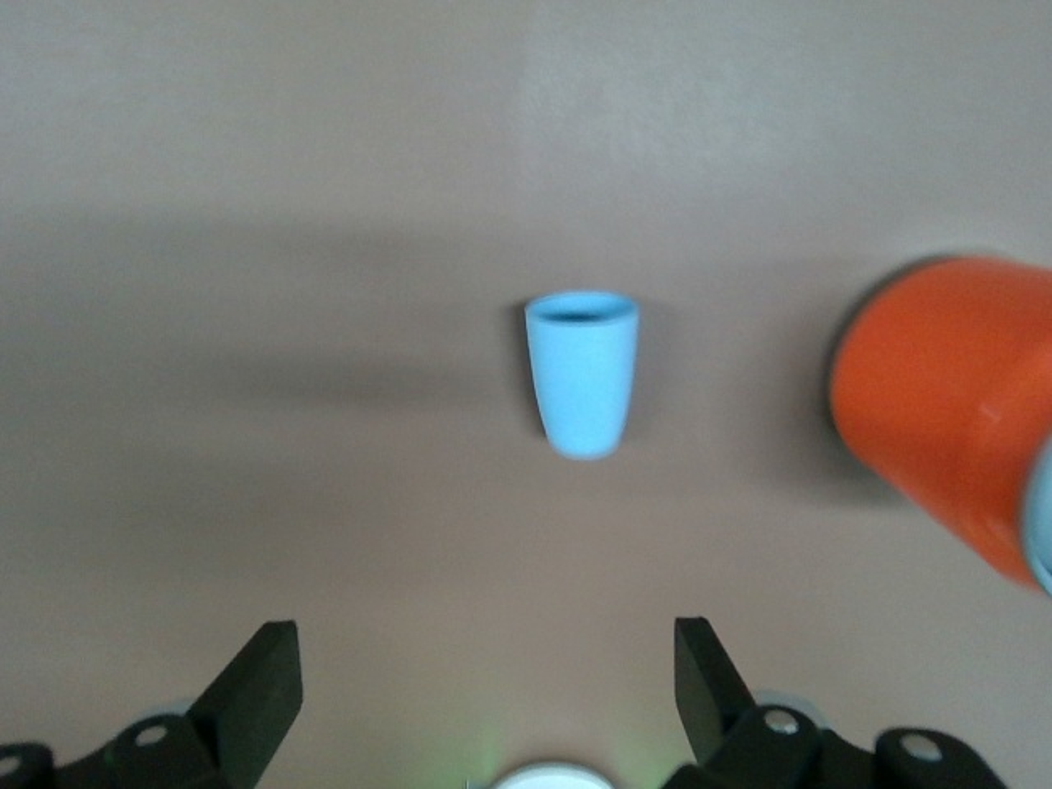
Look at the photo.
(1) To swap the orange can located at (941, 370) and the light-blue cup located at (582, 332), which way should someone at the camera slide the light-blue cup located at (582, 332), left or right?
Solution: Right.
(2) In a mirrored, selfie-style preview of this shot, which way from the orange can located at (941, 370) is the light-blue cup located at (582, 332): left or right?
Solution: Right.
